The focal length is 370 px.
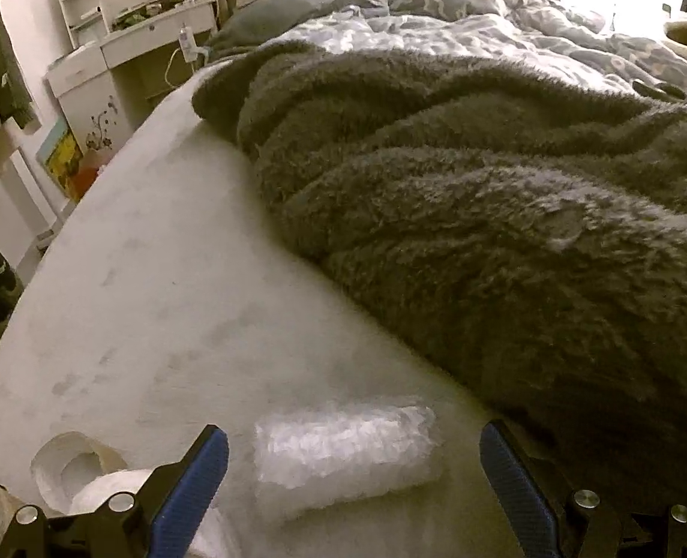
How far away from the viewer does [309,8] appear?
2.727 feet

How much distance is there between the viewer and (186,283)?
213mm

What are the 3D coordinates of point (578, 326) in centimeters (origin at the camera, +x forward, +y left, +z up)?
(8.1, -6.1, -1.1)

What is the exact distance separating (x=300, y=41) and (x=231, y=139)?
0.128 metres

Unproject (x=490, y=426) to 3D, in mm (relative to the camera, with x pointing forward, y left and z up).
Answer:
(98, -44, -43)

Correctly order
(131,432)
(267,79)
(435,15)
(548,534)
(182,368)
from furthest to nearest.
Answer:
(435,15)
(267,79)
(182,368)
(131,432)
(548,534)

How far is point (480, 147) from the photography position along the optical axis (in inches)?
7.16

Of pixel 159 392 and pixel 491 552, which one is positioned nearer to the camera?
pixel 491 552

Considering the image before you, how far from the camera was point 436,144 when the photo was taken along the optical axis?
185mm

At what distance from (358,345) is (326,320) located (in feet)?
0.071

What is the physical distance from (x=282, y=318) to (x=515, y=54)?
0.660m

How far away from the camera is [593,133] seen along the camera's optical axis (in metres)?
0.177

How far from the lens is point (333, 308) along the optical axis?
0.178 meters

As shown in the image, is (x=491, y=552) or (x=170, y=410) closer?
(x=491, y=552)

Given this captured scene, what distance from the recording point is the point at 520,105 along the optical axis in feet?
0.623

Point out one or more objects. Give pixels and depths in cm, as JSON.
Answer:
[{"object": "dresser", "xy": [132, 52], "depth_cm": 109.1}, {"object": "thick grey blanket", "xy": [534, 208], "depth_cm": 10.2}]

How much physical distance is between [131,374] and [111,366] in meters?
0.019

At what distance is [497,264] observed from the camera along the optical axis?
107 mm
